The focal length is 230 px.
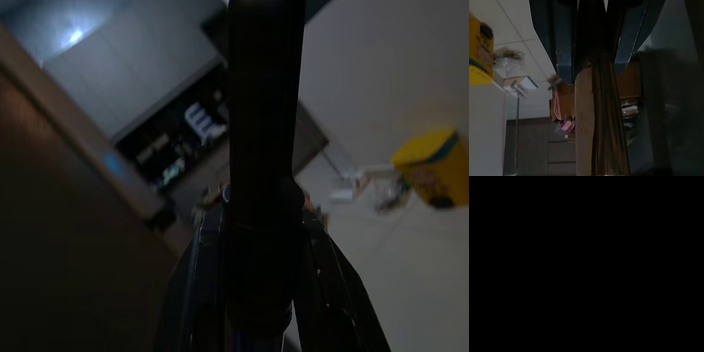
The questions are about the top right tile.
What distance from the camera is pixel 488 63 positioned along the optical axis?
1.002 meters

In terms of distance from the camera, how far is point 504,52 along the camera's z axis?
3.995ft

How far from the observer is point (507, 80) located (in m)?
1.477

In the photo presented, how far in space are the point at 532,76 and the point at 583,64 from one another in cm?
145.5

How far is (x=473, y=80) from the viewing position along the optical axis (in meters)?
1.014

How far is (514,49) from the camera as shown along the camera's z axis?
3.972 feet

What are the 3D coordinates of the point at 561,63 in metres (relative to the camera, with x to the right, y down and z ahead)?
(-0.009, -0.008, 0.080)

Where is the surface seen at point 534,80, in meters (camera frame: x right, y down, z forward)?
(-0.357, -0.045, 1.549)

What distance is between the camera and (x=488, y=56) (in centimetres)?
101.8

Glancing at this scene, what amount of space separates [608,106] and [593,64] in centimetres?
1.5

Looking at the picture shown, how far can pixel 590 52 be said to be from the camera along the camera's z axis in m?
0.078

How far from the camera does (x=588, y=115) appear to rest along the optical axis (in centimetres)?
7.1

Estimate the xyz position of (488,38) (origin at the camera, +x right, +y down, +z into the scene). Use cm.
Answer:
(-45.8, -23.3, 105.1)

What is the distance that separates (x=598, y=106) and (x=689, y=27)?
0.639 meters

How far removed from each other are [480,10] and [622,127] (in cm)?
104.3

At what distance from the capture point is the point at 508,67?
1.222m
